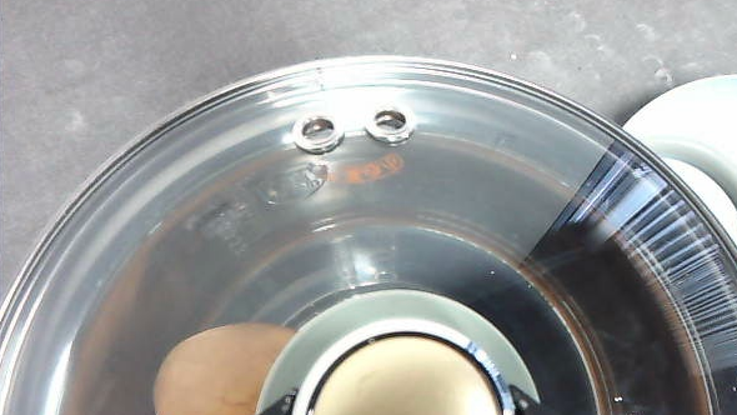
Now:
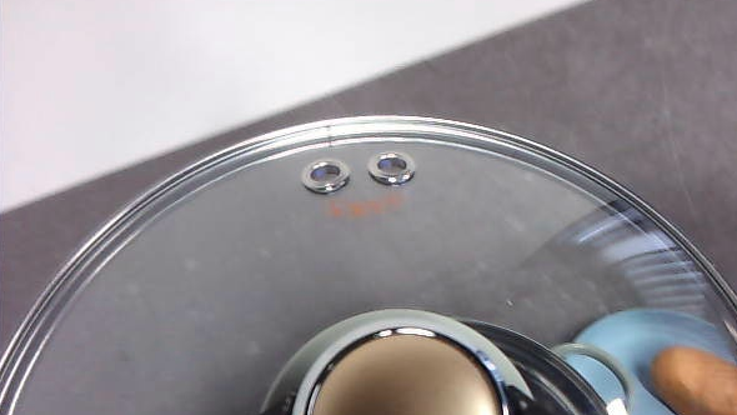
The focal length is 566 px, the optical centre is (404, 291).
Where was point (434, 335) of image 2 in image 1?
moved
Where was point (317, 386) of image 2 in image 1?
moved
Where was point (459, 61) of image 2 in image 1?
out of view
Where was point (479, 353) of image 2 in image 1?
moved
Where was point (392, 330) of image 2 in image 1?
moved
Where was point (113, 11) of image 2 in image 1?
out of view
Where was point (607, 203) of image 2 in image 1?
moved
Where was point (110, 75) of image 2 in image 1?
out of view
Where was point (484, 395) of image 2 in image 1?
moved
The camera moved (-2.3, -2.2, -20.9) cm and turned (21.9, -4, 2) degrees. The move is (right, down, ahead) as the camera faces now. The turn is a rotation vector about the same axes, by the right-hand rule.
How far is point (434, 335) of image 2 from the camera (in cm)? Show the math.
Match in image 1: it moved, so can't triangulate
Estimated depth ~ 11.3 cm
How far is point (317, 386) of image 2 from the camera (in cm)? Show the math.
Match in image 1: it moved, so can't triangulate
Estimated depth ~ 11.0 cm
